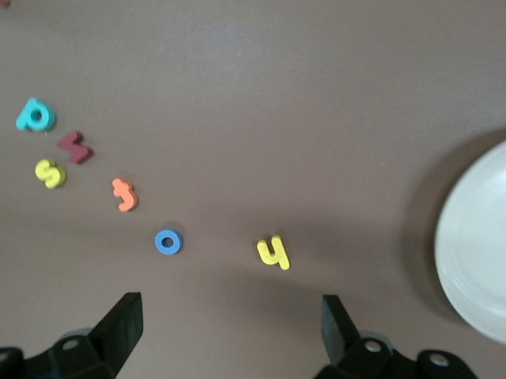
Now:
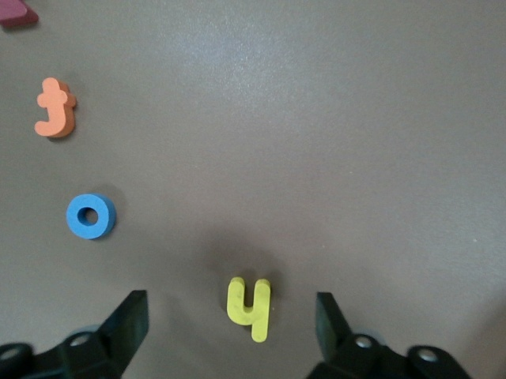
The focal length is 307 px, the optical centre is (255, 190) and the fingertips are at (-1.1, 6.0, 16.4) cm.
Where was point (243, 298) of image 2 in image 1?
[267, 250]
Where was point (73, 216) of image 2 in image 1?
[160, 245]
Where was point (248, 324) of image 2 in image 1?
[276, 262]
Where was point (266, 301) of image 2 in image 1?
[281, 246]
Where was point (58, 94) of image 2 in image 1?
[123, 185]
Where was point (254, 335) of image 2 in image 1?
[282, 267]
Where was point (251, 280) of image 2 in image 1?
[269, 239]
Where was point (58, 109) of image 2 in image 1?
[126, 193]
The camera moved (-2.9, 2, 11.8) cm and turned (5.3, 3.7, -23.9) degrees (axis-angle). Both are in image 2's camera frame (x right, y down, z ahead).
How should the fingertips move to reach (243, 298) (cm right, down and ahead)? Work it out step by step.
Match in image 1: (267, 250)
Lens distortion: small
With the camera's turn undone = (267, 250) rotated by (-5.3, -3.7, 23.9) degrees = (216, 275)
Parallax in x = 216 - 243 = -27 px
Pixels from centre = 216 - 255 = -39 px
Depth = (focal length * move right - pixels from centre * move ahead) / parallax = (307 * (-2.9) - (-39) * 11.8) / (-27) = (-890.3 - (-460.2)) / (-27) = -430.1 / (-27) = 15.9 cm
Right of the camera = (x - centre x) * depth / focal length = (243 - 255) * 15.9 / 307 = -0.6 cm
Down from the camera = (y - centre y) * depth / focal length = (298 - 190) * 15.9 / 307 = 5.6 cm
From the fingertips = (right, down, depth) - fingertips = (-0.6, 5.6, 15.9) - (-1.1, 6.0, 16.4) = (0.5, -0.4, -0.5) cm
Between the fingers? yes
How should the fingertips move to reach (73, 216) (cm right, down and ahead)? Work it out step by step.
Match in image 1: (160, 245)
Lens distortion: small
With the camera's turn undone = (160, 245) rotated by (-5.3, -3.7, 23.9) degrees = (116, 226)
Parallax in x = 116 - 73 = 43 px
Pixels from centre = 116 - 255 = -139 px
Depth = (focal length * move right - pixels from centre * move ahead) / parallax = (307 * (-2.9) - (-139) * 11.8) / 43 = (-890.3 - (-1640.2)) / 43 = 749.9 / 43 = 17.4 cm
Right of the camera = (x - centre x) * depth / focal length = (73 - 255) * 17.4 / 307 = -10.3 cm
Down from the camera = (y - centre y) * depth / focal length = (216 - 190) * 17.4 / 307 = 1.5 cm
From the fingertips = (right, down, depth) - fingertips = (-10.3, 1.5, 17.4) - (-1.1, 6.0, 16.4) = (-9.2, -4.5, 1.0) cm
Between the fingers? no
